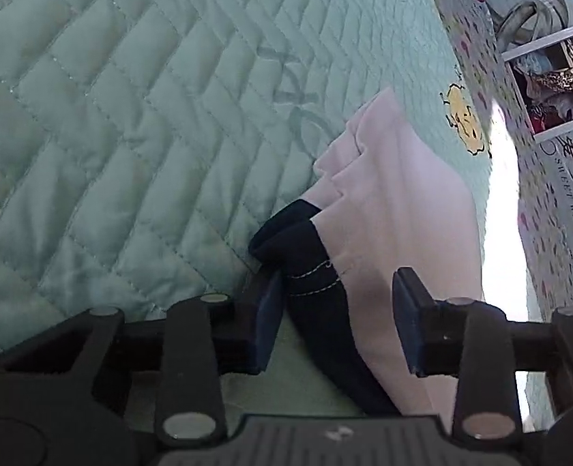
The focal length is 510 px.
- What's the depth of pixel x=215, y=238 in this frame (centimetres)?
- Around 14.1 centimetres
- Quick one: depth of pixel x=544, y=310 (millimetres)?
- Around 598 millimetres
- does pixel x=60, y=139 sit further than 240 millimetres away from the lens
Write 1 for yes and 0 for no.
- 0
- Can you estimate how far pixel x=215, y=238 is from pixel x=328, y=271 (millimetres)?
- Around 43 millimetres
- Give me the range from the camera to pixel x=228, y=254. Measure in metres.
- Around 0.144 metres
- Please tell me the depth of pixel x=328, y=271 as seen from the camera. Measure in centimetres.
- Around 16.6 centimetres
